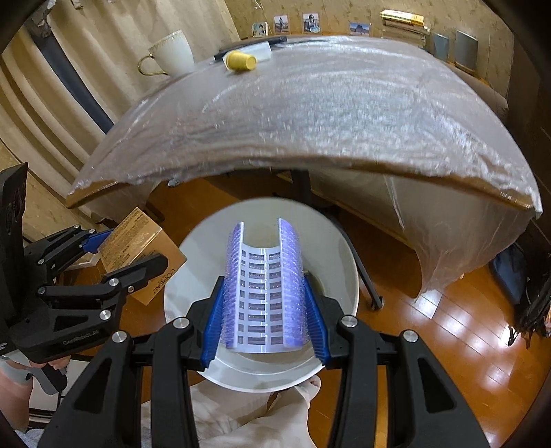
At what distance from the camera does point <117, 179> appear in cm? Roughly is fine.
20 centimetres
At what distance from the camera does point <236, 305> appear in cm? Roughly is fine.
10 centimetres
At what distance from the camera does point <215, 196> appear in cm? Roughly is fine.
133 centimetres
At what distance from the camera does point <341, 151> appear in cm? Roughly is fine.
13 centimetres
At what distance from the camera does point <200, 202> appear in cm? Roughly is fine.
135 centimetres
